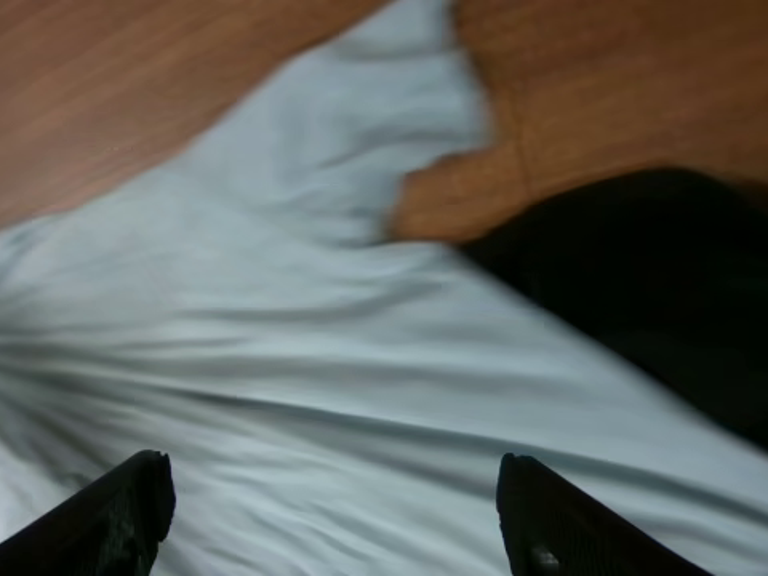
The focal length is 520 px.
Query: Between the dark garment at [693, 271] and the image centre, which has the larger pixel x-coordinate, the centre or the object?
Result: The object.
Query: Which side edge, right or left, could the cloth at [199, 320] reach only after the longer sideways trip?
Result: Right.
